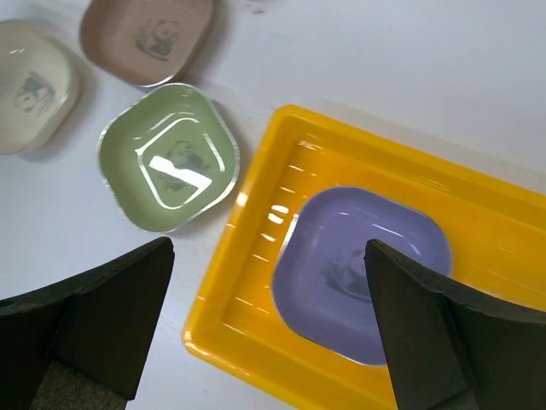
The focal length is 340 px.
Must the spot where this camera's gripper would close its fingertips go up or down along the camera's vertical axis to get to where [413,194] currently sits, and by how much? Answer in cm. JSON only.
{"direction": "up", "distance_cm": 2.8}

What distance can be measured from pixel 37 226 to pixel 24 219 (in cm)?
2.1

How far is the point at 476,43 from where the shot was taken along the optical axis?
344 millimetres

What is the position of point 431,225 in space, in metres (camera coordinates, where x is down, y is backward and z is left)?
(0.020, -0.299, -0.135)

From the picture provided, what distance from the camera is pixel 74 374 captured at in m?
0.080

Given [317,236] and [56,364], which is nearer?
[56,364]

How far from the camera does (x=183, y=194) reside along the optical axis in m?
0.380

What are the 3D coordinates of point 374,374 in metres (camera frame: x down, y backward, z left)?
(0.172, -0.333, -0.094)

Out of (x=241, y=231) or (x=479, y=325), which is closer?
(x=479, y=325)

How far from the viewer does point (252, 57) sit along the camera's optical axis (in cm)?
38.2

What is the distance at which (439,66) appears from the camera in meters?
0.348

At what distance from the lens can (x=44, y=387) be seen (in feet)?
0.233

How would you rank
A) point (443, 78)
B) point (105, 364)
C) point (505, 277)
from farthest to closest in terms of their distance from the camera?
point (443, 78) > point (505, 277) > point (105, 364)

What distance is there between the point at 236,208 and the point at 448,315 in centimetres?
24.5

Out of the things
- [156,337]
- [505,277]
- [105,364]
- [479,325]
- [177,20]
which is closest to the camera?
[479,325]

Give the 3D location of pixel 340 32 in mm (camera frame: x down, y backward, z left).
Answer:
(-188, -368, -67)

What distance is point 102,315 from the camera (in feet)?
0.301

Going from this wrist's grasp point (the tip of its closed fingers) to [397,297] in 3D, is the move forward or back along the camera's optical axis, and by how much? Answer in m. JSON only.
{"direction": "back", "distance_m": 0.041}

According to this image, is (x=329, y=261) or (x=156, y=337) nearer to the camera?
(x=329, y=261)

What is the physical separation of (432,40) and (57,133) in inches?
17.85

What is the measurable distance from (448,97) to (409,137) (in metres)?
0.056

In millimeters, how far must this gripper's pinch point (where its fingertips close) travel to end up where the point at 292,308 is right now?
186

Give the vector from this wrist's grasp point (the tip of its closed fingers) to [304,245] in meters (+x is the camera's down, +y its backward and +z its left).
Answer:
(0.023, -0.182, -0.030)

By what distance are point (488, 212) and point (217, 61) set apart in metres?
0.334

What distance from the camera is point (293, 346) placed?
0.347 m

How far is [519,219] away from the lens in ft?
1.043

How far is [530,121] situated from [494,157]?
4.9cm
